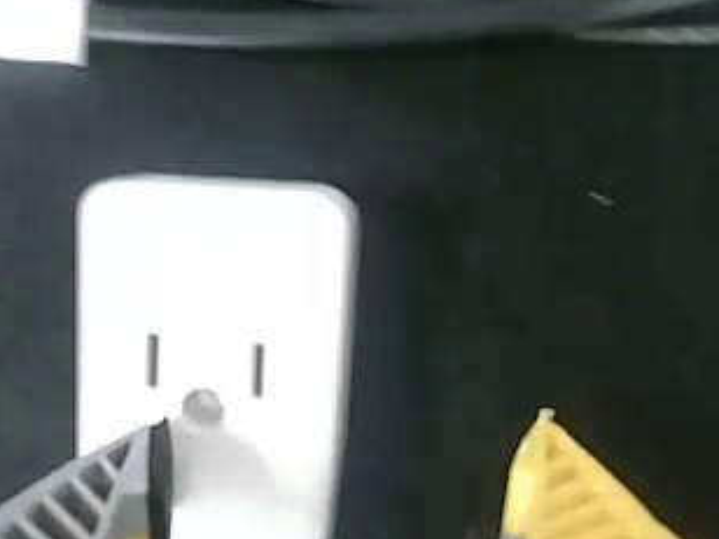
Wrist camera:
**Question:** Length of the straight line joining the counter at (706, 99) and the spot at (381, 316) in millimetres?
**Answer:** 46 mm

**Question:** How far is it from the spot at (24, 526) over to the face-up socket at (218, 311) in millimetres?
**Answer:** 36 mm

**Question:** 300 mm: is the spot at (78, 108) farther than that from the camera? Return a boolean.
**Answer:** false

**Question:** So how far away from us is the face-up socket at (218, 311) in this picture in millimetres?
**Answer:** 126 mm

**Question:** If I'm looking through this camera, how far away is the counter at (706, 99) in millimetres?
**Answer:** 134 mm

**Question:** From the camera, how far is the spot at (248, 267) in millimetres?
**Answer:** 125 mm

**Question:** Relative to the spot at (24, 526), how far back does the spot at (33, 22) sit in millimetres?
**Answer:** 26 mm

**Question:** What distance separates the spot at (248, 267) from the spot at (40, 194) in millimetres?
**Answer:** 29 mm

